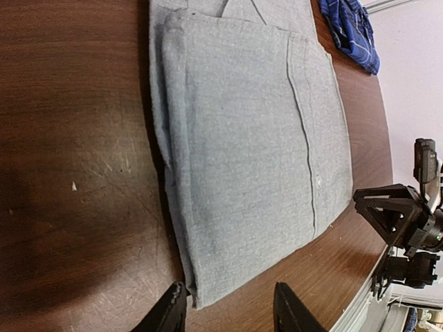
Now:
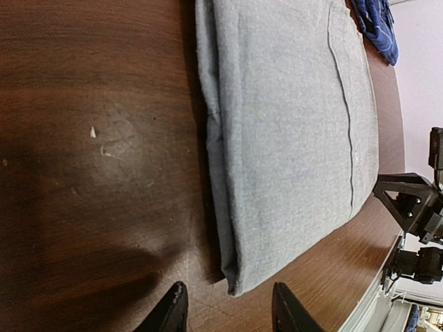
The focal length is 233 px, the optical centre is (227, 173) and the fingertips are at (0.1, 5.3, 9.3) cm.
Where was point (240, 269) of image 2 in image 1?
[197, 288]
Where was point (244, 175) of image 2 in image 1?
[196, 212]
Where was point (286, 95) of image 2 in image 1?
[234, 137]
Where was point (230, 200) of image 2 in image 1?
[184, 234]
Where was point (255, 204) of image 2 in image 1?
[208, 235]
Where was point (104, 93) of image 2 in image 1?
[80, 154]
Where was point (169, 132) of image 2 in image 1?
[134, 180]
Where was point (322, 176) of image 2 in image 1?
[277, 204]
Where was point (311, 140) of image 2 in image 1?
[263, 174]
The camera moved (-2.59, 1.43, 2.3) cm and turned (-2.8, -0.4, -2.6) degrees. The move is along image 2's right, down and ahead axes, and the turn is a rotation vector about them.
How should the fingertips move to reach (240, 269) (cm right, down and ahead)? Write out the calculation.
In image 1: (197, 288)
Lens distortion: too large to triangulate
Estimated depth ≈ 10.7 cm
Right of the camera ≈ 0.6 cm
Down from the camera ≈ 4.7 cm
From the fingertips = (right, down, depth) - fingertips = (0.6, 4.7, 10.7) - (0.1, 5.3, 9.3) = (0.5, -0.6, 1.4) cm
Would closing now pinch that exact spot? no
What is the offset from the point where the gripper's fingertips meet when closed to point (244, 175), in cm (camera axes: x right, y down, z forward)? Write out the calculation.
In image 1: (196, 212)
Lens distortion: small
Corrected for the turn = (196, 212) rotated by (2.8, 0.4, 2.6) degrees = (196, 199)
Disparity in x = 196 - 244 = -48 px
Pixels from centre = 196 - 227 = -31 px
Depth = (focal length * move right - pixels from centre * move ahead) / disparity = (233 * (-2.59) - (-31) * 2.3) / (-48) = (-603.47 - (-71.3)) / (-48) = -532.17 / (-48) = 11.1 cm
Right of the camera = (x - centre x) * depth / focal length = (244 - 227) * 11.1 / 233 = 0.8 cm
Down from the camera = (y - centre y) * depth / focal length = (175 - 173) * 11.1 / 233 = 0.1 cm
From the fingertips = (right, down, depth) - fingertips = (0.8, 0.1, 11.1) - (0.1, 5.3, 9.3) = (0.7, -5.2, 1.8) cm
Would closing now pinch that exact spot? no
